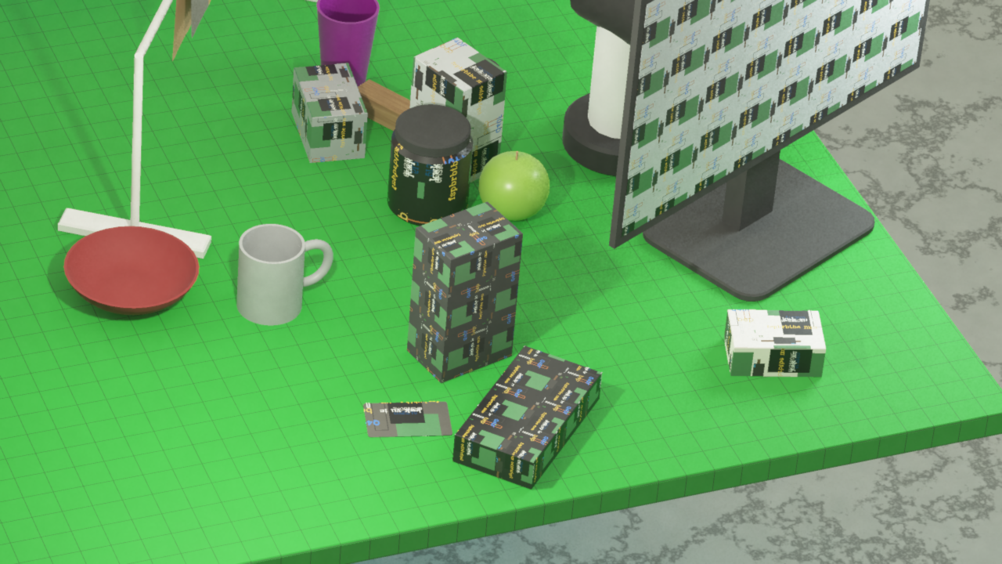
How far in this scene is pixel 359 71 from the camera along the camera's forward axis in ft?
16.068

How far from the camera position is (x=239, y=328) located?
456.7 cm

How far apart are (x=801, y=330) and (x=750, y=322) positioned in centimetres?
5.3

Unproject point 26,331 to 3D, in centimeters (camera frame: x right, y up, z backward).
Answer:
(-48.8, -5.1, -453.7)

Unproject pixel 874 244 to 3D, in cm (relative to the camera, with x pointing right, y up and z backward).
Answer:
(40.3, 4.0, -476.0)

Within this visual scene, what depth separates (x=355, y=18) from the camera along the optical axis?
4.912m

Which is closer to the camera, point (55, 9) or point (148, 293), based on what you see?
point (148, 293)

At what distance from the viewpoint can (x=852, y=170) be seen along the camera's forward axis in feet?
21.087

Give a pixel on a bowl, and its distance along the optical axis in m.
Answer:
(131, 269), 4.626 m

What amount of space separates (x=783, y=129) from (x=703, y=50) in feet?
0.764

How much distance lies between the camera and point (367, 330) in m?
4.579

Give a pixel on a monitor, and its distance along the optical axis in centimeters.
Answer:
[737,126], 461.5 centimeters

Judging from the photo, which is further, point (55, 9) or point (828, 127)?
point (828, 127)

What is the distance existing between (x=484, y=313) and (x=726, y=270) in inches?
12.70

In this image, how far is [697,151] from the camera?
4.579 m

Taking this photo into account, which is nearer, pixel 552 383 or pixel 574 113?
pixel 552 383

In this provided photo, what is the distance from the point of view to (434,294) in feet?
14.664

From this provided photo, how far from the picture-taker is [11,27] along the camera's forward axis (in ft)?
16.304

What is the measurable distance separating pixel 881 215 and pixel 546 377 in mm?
1942
